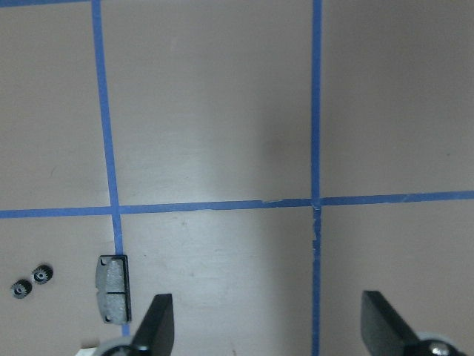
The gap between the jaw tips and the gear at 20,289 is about 398 millimeters.
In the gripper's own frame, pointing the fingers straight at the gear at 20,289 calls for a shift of 287 millimeters left and 109 millimeters down.
